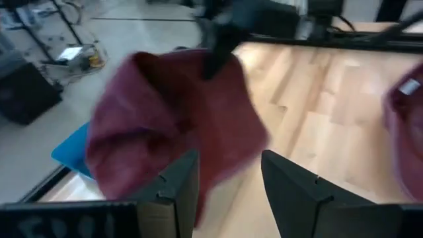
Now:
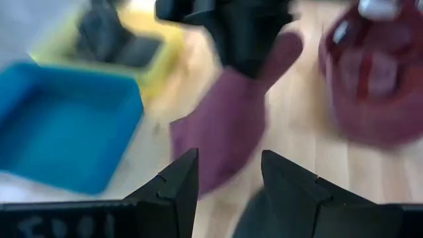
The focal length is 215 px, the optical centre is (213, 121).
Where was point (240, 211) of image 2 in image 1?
out of view
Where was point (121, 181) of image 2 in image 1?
hidden
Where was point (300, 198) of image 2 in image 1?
on the gripper
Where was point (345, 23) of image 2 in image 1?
[415, 78]
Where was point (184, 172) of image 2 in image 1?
on the gripper
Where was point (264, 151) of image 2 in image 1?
on the gripper
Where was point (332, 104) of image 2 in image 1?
[396, 162]
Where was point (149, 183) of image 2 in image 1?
on the gripper
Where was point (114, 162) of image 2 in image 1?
hidden
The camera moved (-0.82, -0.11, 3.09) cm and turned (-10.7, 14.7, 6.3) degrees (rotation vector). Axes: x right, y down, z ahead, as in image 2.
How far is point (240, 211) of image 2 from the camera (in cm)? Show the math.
Match in image 1: out of view, so can't triangulate
Depth by eye: about 28.6 cm
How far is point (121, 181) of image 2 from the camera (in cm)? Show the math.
Match in image 1: hidden, so can't triangulate
Depth by eye: about 31.9 cm
